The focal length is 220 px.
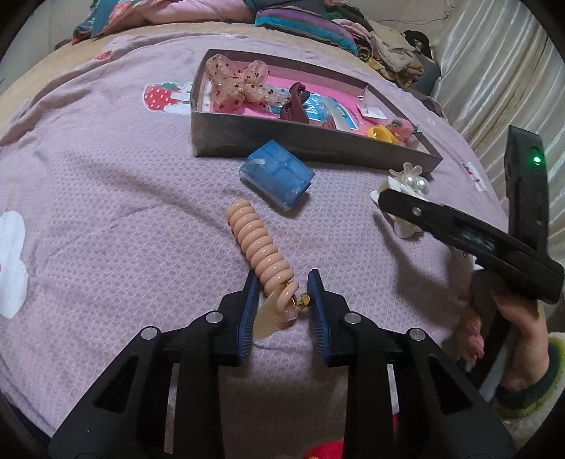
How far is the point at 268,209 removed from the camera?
14.6 centimetres

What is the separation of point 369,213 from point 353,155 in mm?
58

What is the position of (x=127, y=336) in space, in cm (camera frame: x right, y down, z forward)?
(-7.8, 5.6, 7.8)

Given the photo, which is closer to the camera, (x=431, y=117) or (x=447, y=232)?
(x=447, y=232)

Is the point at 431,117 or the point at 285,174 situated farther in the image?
the point at 431,117

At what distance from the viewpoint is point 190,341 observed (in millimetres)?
62

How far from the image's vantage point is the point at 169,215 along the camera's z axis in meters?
0.120

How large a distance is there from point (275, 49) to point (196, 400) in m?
0.606

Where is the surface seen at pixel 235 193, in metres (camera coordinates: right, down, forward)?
(-0.031, -0.021, 0.143)

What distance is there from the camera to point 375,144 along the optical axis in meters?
0.180

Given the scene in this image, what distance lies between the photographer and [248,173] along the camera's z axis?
5.58 inches

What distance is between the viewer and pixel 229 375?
85 millimetres

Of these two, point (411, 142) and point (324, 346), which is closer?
point (324, 346)

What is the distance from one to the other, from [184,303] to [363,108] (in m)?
0.346

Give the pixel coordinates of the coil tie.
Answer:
(260,244)

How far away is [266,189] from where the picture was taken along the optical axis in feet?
0.465

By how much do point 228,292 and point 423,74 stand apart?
7.029 ft

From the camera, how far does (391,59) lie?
45.84 inches
